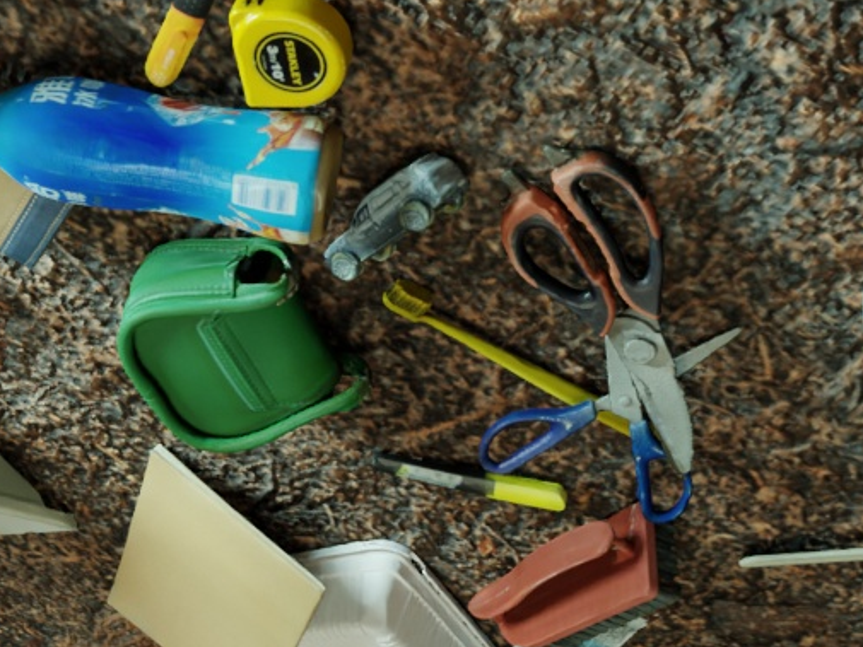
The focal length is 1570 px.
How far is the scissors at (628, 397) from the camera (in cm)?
88.1
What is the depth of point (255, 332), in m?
0.860
